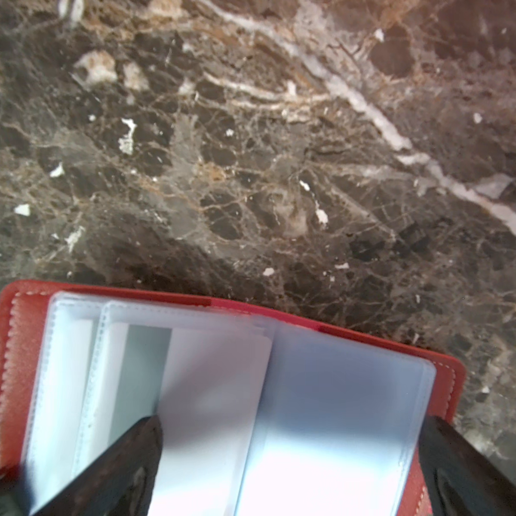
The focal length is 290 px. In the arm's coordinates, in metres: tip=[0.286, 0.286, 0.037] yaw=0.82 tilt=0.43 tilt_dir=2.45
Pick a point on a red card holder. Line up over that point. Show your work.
Red card holder: at (3, 459)
Going straight down, the gripper lands at: (289, 412)
Error right in the image ≈ -0.082 m
Error up in the image ≈ -0.001 m
Image right, in the arm's axes = (cos(yaw), sin(yaw)) = (cos(0.82), sin(0.82)) = (0.682, 0.731)
Image up, in the arm's axes = (-sin(yaw), cos(yaw)) = (-0.731, 0.682)
Move = error right × image right + error up × image up = -0.082 × (0.682, 0.731) + (-0.001) × (-0.731, 0.682) = (-0.055, -0.061) m
Target = tip + move = (0.286, 0.286) + (-0.055, -0.061) = (0.231, 0.225) m
Distance to move = √((-0.055)² + (-0.061)²) = 0.082 m
Lined up before moving (within 0.02 m)? 0.082 ≥ 0.02, so no
